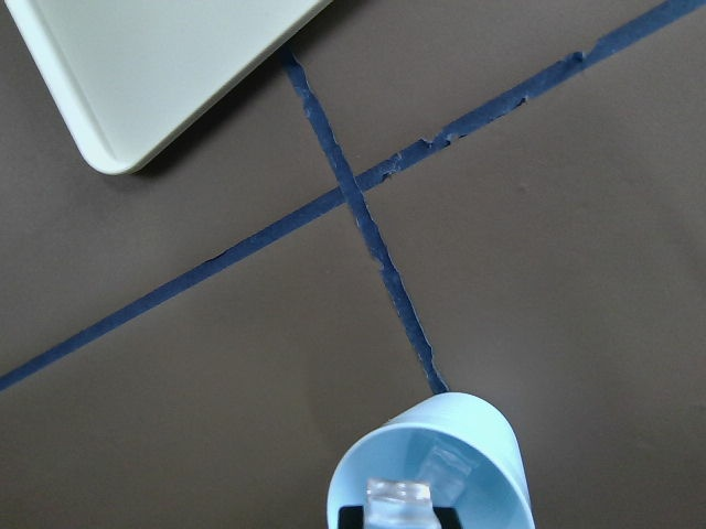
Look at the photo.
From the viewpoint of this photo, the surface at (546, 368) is 0.247 m away.
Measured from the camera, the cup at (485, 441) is 0.187 m away.
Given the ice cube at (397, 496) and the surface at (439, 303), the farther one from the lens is the surface at (439, 303).
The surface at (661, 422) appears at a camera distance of 0.230 m.
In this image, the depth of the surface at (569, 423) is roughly 0.244 m.
